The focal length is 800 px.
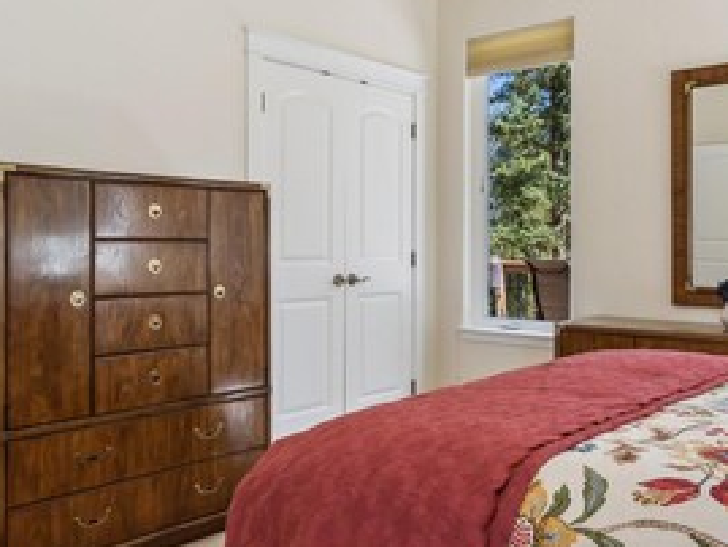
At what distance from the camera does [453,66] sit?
15.2ft

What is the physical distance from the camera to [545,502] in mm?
1124

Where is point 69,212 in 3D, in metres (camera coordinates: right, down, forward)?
(-0.93, -0.19, 2.56)

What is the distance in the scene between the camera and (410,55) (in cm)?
452

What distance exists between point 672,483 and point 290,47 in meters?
3.19

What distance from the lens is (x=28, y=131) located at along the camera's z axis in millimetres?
2968

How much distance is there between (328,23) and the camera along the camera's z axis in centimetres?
409

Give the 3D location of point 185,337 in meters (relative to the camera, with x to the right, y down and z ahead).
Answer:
(-0.64, 0.23, 2.89)

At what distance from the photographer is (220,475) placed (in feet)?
9.90

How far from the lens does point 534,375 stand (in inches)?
74.6

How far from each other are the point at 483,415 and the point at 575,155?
2.95 metres

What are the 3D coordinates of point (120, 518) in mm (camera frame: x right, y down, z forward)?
(-810, 813, 2712)

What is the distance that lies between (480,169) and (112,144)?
7.30ft

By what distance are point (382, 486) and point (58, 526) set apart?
1715 mm

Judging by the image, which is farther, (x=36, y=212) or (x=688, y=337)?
(x=688, y=337)

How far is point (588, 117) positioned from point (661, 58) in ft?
1.47

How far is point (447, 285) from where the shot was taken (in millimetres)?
4696

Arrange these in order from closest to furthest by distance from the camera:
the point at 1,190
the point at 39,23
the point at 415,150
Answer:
the point at 1,190 → the point at 39,23 → the point at 415,150

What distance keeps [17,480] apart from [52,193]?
879mm

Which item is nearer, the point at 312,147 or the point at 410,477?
the point at 410,477

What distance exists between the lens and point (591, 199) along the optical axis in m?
4.06

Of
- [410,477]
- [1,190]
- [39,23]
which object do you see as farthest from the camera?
[39,23]

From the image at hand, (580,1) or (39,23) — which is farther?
(580,1)
